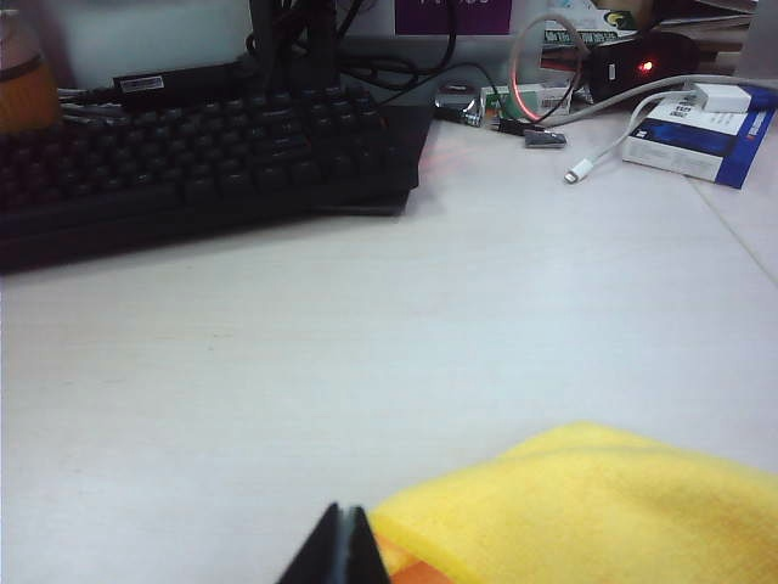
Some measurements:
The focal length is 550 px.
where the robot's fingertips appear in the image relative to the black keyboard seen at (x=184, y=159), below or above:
below
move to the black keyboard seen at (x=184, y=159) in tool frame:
14.8 cm to the left, then 2.9 cm down, then 32.6 cm forward
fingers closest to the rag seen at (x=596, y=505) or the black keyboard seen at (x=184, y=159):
the rag
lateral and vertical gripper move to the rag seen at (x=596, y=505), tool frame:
8.1 cm to the right, then 8.9 cm down
